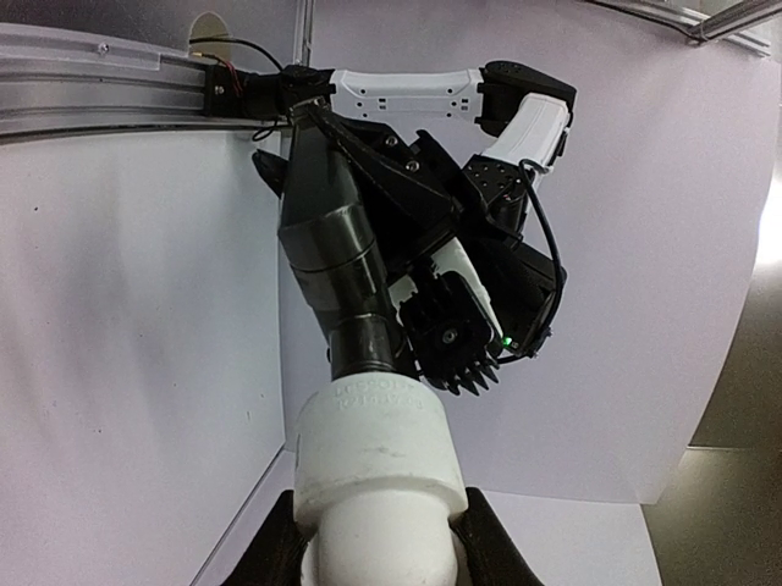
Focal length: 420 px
Tell me the distance from the viewpoint to the white fitting at x=379, y=493.
Options: 7 cm | 4 cm | 3 cm | 12 cm

7 cm

The white fitting at x=379, y=493 - up or down from the gripper's centerline in the wrist image?
Options: up | down

up

